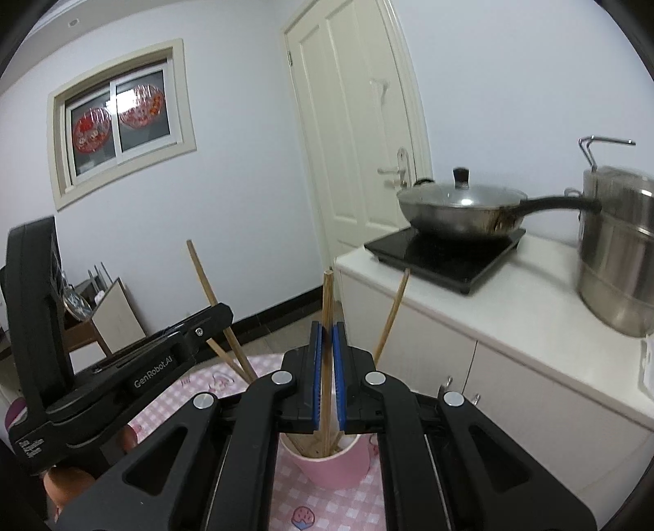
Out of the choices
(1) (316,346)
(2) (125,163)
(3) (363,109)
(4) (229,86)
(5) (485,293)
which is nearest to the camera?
(1) (316,346)

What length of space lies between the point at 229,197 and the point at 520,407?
1.589m

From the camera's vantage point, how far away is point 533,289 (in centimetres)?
34.7

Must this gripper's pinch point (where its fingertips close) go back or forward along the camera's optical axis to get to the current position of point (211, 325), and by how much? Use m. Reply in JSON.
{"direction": "forward", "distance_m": 0.024}

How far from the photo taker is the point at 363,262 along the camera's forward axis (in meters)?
0.589

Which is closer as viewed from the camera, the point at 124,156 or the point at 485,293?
the point at 485,293

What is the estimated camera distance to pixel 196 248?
1.400 meters

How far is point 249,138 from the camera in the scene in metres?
1.359

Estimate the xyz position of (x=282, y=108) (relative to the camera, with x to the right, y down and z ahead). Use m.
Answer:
(-0.284, -1.025, 1.384)

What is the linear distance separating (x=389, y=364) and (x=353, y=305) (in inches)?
6.61

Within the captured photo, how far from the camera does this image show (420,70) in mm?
631

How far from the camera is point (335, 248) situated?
1647 millimetres

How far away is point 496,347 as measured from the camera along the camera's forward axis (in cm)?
28.2

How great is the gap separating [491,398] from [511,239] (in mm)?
352

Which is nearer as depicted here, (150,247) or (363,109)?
(363,109)

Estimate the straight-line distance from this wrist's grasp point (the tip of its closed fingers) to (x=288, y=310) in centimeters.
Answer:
173.7

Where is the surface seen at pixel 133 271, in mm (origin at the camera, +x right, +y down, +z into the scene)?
(-1176, 28, 1212)

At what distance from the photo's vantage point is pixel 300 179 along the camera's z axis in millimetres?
1593

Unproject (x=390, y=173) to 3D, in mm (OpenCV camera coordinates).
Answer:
(258, -375, 946)

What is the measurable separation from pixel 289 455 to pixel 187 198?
1.480 m

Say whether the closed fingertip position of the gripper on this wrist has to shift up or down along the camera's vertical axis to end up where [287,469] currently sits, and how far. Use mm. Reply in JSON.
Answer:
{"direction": "down", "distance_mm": 211}

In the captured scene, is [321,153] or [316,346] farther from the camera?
[321,153]

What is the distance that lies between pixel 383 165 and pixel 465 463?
110.0cm

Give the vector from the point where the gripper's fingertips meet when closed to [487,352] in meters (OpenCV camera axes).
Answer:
(0.234, 0.089, 0.172)

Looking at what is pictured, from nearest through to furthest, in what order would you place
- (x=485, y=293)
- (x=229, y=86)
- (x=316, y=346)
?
(x=316, y=346), (x=485, y=293), (x=229, y=86)

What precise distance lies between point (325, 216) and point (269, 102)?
84.6 centimetres

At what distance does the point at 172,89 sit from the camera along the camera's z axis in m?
1.067
